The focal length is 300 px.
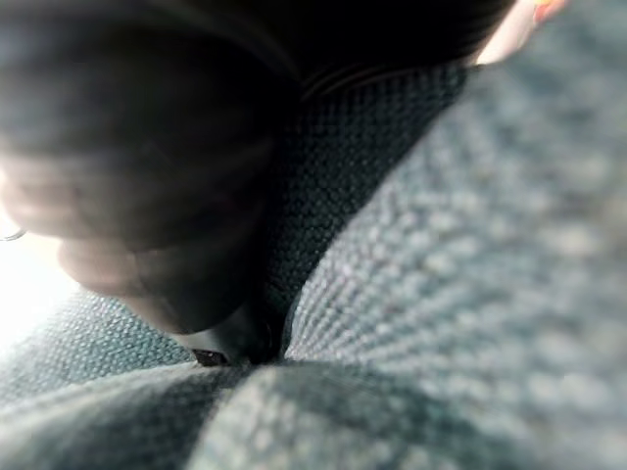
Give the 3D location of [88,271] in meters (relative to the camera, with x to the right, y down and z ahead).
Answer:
(-0.044, 0.005, 0.060)

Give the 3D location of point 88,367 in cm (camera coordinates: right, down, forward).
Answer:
(-6.5, 3.6, 8.9)

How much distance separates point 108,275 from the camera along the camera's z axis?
0.06 meters

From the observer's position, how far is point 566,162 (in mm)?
32

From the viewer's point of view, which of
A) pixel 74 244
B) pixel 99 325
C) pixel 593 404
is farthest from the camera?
pixel 99 325

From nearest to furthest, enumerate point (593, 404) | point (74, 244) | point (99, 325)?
point (593, 404)
point (74, 244)
point (99, 325)

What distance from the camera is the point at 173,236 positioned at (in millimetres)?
56

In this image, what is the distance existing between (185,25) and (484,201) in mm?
40

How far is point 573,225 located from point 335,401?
0.04 meters

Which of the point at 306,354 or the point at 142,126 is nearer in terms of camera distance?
the point at 142,126

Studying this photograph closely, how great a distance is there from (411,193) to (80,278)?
0.221 ft

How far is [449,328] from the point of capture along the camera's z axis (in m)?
0.04

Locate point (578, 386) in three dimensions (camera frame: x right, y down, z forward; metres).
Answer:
(0.027, 0.014, 0.029)

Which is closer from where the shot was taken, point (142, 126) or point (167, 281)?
point (142, 126)

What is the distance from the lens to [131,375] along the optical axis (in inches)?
2.45

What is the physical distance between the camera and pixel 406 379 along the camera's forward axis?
43mm

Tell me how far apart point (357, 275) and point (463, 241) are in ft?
0.07

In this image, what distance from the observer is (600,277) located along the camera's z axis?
30 millimetres

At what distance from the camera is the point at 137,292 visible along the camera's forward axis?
0.06 meters

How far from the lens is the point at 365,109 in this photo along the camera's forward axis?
5.0cm

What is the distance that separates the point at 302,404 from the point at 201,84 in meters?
0.05
